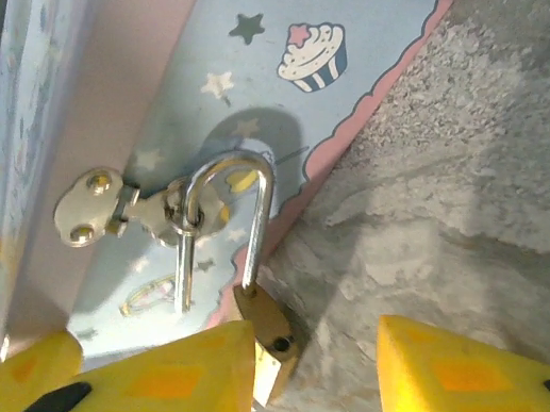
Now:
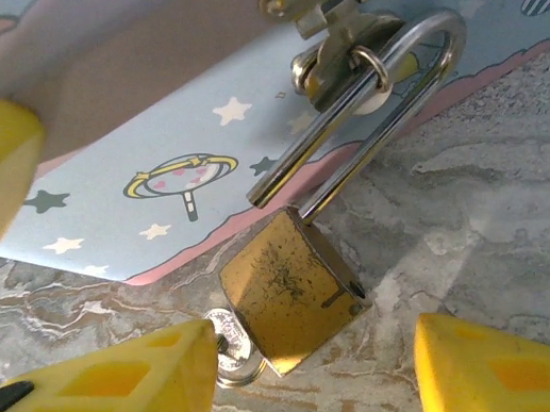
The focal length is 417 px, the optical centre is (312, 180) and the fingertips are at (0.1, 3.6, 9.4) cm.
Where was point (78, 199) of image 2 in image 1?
[102, 330]
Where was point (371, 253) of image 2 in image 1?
[311, 302]
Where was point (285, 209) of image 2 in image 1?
[233, 288]
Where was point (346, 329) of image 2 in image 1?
[305, 364]
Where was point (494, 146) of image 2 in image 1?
[374, 190]
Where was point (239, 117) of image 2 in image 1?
[146, 262]
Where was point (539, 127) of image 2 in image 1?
[405, 161]
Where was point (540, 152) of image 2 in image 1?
[408, 189]
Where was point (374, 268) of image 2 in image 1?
[313, 314]
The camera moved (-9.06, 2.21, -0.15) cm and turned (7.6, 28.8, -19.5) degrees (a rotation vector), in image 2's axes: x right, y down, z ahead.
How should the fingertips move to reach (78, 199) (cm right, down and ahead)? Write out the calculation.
Same point in image 1: (102, 330)
Lens distortion: small
Without the rotation = (102, 330) rotated by (-7.6, -28.8, 19.5) degrees = (-429, 328)
Parallax in x = -429 - 78 = -507 px
Pixels from centre = -429 - 312 = -741 px
Depth = (focal length * move right - pixels from centre * move ahead) / parallax = (417 * (-9.06) - (-741) * (-0.15)) / (-507) = (-3778.02 - 111.15) / (-507) = -3889.17 / (-507) = 7.7 cm
Right of the camera = (x - centre x) * depth / focal length = (78 - 312) * 7.7 / 417 = -4.3 cm
Down from the camera = (y - centre y) * depth / focal length = (199 - 180) * 7.7 / 417 = 0.4 cm
Offset = (right, down, depth) - fingertips = (-4.3, 0.4, 7.7) - (0.1, 3.6, 9.4) = (-4.4, -3.2, -1.7) cm
Between the fingers? no
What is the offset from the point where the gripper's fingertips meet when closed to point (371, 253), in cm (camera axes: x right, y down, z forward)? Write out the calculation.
Same point in image 1: (311, 302)
Lens distortion: small
Without the rotation = (311, 302) rotated by (-7.6, -28.8, 19.5) degrees = (13, 342)
Parallax in x = 13 - 371 = -358 px
Pixels from centre = 13 - 312 = -299 px
Depth = (focal length * move right - pixels from centre * move ahead) / parallax = (417 * (-9.06) - (-299) * (-0.15)) / (-358) = (-3778.02 - 44.85) / (-358) = -3822.87 / (-358) = 10.7 cm
Right of the camera = (x - centre x) * depth / focal length = (371 - 312) * 10.7 / 417 = 1.5 cm
Down from the camera = (y - centre y) * depth / focal length = (253 - 180) * 10.7 / 417 = 1.9 cm
Offset = (right, down, depth) - fingertips = (1.5, 1.9, 10.7) - (0.1, 3.6, 9.4) = (1.4, -1.7, 1.3) cm
Between the fingers? no
